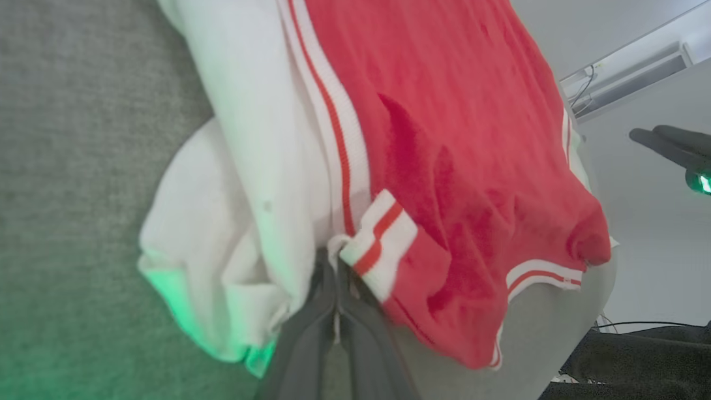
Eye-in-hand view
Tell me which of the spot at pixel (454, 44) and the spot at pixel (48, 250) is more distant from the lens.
The spot at pixel (454, 44) is deeper.

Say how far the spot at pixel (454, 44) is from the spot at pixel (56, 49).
It comes to 186mm.

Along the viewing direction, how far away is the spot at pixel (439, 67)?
Estimated at 174mm.

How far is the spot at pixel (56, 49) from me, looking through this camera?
Approximately 69mm.

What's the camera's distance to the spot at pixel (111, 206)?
It's roughly 71mm from the lens.

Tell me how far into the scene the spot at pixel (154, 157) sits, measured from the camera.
That's 81mm.

